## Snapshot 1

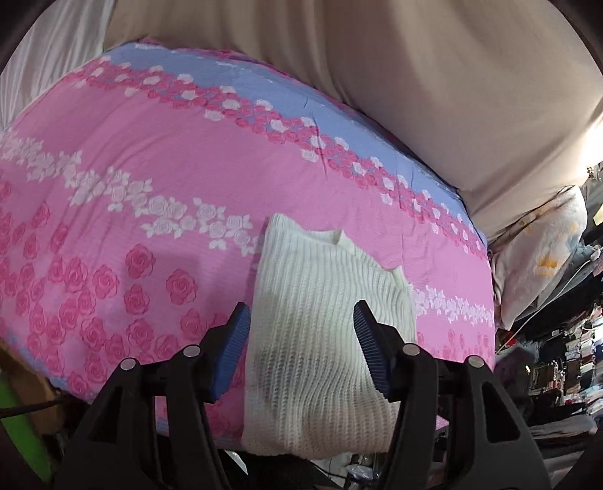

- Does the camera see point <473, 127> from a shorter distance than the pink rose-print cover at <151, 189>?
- No
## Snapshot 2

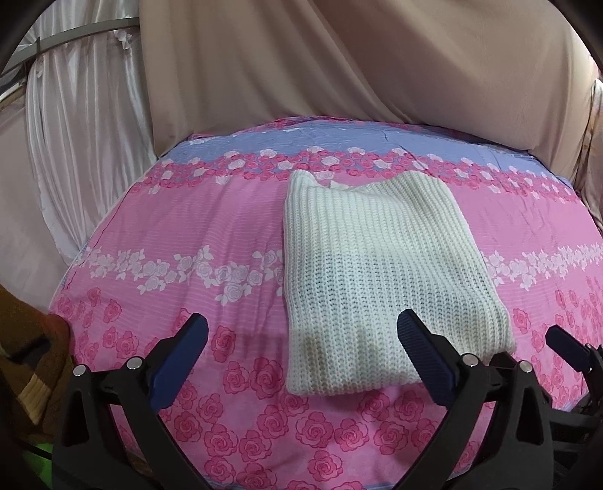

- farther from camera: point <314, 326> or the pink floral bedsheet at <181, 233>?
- The pink floral bedsheet at <181, 233>
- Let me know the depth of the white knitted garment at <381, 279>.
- About 0.182 m
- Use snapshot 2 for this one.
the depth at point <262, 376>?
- About 0.187 m
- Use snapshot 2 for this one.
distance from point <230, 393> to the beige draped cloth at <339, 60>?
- About 0.703 m
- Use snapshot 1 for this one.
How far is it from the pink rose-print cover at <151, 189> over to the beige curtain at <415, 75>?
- About 0.586 m
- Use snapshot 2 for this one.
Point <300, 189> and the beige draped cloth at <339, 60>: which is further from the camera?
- The beige draped cloth at <339, 60>
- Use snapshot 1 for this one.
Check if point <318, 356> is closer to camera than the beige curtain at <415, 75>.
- Yes
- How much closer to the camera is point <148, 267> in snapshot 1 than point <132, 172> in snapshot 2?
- 0.266 m
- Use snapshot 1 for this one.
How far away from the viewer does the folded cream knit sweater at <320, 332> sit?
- About 0.212 m
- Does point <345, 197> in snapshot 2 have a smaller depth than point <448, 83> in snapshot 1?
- Yes
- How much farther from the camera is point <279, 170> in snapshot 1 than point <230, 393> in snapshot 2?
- 0.189 m
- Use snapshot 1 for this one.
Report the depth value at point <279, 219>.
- About 0.289 m
